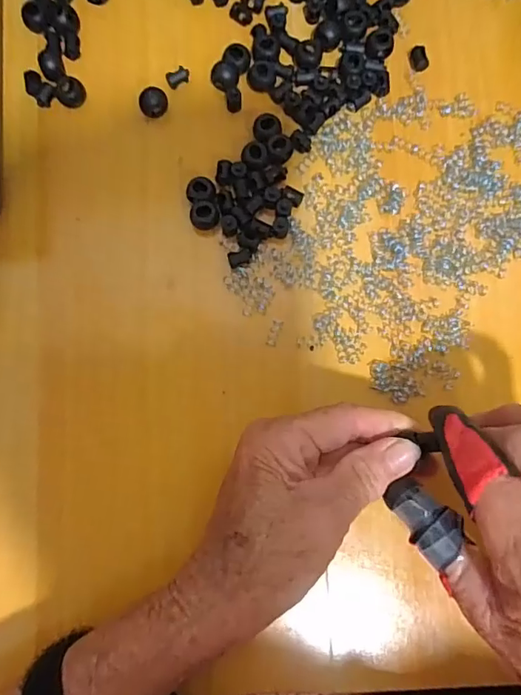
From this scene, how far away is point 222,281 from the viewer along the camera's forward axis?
300mm

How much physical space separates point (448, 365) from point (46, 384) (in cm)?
23.8

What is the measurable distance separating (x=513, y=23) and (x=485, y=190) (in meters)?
0.122

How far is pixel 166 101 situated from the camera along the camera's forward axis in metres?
0.312

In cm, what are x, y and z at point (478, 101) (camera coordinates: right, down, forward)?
(14.1, -15.9, 31.9)

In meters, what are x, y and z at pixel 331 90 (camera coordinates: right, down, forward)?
(0.045, -0.163, 0.313)

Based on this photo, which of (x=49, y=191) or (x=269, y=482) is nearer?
(x=269, y=482)

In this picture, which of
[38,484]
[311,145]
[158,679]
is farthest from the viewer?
[311,145]

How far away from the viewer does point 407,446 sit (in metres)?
0.227

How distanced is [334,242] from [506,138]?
130 mm

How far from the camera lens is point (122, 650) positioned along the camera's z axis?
0.674 ft

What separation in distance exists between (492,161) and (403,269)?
0.090 meters

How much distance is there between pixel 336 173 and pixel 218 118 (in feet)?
0.278

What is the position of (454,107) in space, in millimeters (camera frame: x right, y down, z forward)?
(125, -154, 317)

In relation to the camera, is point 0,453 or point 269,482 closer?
point 269,482

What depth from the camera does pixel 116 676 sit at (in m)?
0.202

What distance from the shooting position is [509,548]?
17.5 cm

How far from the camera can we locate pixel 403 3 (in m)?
0.325

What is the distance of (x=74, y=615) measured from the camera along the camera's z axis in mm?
272

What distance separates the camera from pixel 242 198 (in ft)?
0.997

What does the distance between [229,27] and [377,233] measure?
0.562 ft

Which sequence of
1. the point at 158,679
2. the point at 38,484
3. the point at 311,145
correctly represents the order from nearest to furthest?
1. the point at 158,679
2. the point at 38,484
3. the point at 311,145
